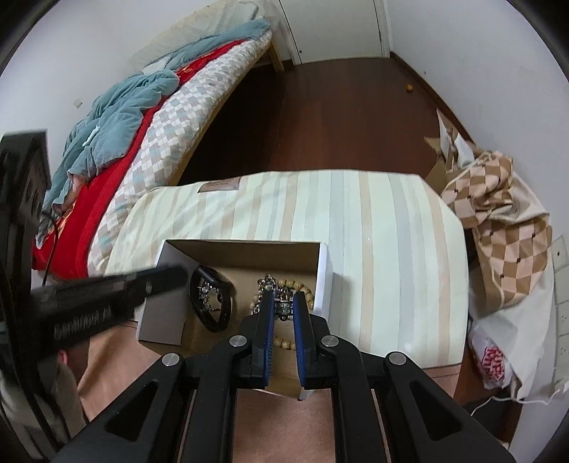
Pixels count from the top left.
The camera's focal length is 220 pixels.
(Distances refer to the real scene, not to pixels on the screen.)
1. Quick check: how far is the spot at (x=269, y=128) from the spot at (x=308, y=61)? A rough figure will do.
119 cm.
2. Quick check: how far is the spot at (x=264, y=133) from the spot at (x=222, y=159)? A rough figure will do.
27 cm.
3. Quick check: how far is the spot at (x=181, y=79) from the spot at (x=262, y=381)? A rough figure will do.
120 cm.
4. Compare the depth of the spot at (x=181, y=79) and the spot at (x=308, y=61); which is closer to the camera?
The spot at (x=181, y=79).
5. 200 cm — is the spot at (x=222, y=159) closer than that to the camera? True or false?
True.
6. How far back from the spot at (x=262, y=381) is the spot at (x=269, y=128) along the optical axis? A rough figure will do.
106 cm.
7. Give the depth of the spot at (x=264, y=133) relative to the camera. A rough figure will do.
112 cm.
